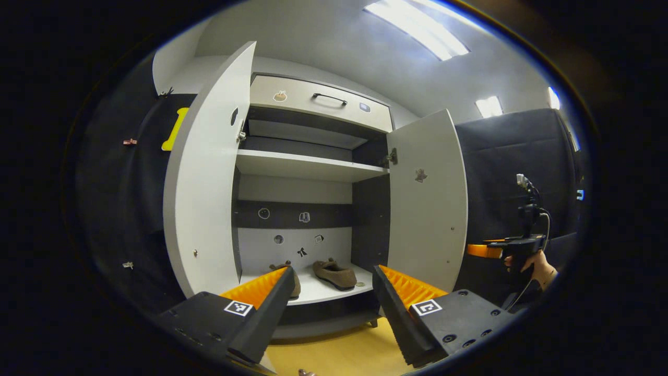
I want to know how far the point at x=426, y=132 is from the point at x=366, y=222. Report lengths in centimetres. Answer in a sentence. My estimate is 44.2 cm.
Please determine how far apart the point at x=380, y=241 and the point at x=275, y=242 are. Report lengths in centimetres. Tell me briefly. ~40.4 cm
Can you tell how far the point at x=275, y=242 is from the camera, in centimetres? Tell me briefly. Looks like 60.6 cm.
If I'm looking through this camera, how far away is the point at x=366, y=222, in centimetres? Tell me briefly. Close to 65.6 cm.
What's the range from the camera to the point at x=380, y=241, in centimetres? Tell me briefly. Depth: 56.6 cm.
